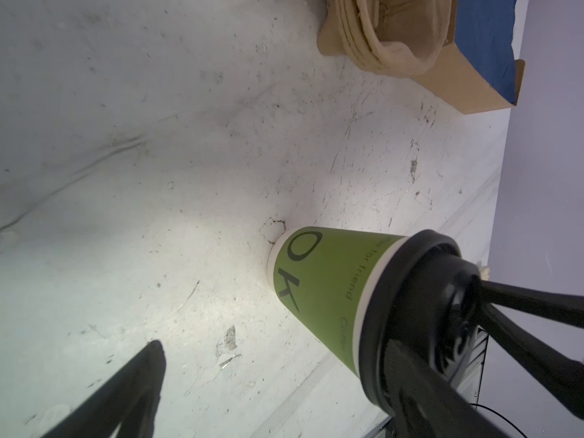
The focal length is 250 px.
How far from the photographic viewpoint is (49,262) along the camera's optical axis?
118 mm

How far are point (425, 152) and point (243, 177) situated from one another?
0.26m

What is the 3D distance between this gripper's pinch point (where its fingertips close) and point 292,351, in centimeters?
15.1

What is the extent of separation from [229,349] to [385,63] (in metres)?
0.22

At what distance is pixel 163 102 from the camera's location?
13.9cm

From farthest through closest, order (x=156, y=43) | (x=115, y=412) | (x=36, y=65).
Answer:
(x=156, y=43)
(x=36, y=65)
(x=115, y=412)

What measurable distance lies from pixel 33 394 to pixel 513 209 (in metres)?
0.73

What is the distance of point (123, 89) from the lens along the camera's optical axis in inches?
5.01

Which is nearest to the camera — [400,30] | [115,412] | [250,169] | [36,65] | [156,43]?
[115,412]

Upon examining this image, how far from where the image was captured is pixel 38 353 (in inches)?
4.72

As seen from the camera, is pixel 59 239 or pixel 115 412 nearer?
pixel 115 412

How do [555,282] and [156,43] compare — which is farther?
[555,282]

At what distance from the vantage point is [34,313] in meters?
0.12

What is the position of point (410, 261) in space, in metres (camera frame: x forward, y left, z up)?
(0.116, -0.054, -0.018)

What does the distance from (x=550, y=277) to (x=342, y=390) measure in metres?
0.51

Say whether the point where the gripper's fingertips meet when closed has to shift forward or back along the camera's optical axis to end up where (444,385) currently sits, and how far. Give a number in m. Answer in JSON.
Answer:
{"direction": "back", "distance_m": 0.021}

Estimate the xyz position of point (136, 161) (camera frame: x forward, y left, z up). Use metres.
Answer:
(0.135, 0.089, 0.030)

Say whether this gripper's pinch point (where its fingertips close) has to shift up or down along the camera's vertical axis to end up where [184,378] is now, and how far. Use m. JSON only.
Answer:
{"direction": "down", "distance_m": 0.055}

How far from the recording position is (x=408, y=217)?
32.6 centimetres

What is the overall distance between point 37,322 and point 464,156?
514 mm

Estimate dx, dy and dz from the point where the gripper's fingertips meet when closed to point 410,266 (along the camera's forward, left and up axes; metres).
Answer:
(0.020, -0.059, 0.030)

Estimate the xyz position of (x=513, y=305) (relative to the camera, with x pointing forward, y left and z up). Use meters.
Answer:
(0.130, -0.110, -0.040)

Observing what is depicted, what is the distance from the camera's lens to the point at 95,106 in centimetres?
12.1

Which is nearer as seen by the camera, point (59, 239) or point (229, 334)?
point (59, 239)

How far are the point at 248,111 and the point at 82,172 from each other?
105mm

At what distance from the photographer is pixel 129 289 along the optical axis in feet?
0.46

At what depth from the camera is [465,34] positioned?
0.27 metres
